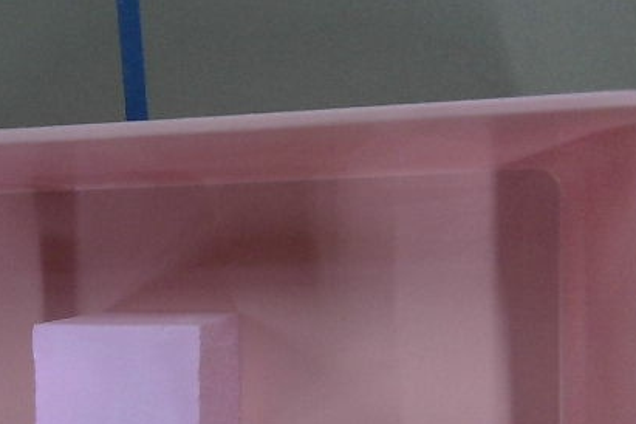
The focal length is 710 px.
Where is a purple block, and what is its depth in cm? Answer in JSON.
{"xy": [138, 389], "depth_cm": 25.3}
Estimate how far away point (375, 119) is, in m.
0.199
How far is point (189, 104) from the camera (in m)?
0.309
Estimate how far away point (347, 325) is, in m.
0.303
